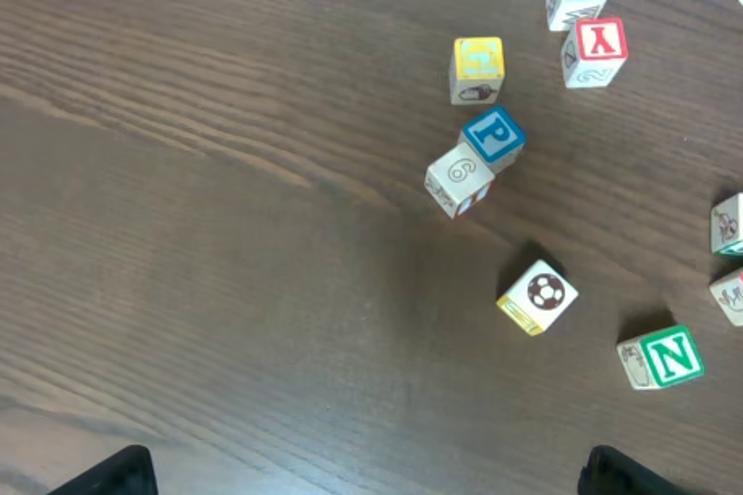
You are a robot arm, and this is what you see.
Query: Is the blue-lettered cube at (494,136) too wide for gripper fingers that max out at 2.3 in? Answer yes or no.
Result: no
Query: Quick check: is the yellow-topped cube at (476,70) more than 0.9 in wide? Answer yes or no.
Result: yes
